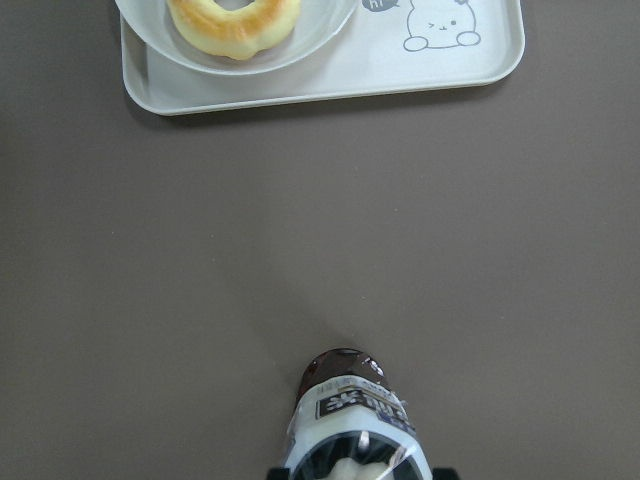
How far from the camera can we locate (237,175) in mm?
356

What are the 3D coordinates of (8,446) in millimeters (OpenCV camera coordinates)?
(-231, 154, 340)

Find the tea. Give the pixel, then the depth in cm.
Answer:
[350, 401], 19.8 cm

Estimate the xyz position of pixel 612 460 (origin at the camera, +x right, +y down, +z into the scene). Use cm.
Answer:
(20.9, 15.9, 32.9)

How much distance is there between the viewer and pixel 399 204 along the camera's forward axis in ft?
1.150

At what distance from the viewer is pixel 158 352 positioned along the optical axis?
1.129ft

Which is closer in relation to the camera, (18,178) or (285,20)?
(285,20)

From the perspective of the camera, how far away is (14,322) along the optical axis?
0.349 metres

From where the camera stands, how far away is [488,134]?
0.354m

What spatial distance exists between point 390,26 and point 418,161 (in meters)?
0.110

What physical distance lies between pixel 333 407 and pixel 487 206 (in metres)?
0.218

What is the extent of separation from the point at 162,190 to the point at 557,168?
302mm

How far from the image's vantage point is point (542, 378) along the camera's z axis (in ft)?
1.102

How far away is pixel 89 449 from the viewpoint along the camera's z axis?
1.110 feet

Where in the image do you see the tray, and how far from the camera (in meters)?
[440,75], 0.357 meters

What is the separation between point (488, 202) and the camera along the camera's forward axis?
34.9 cm

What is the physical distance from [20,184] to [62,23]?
0.441ft

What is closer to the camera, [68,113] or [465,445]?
[465,445]
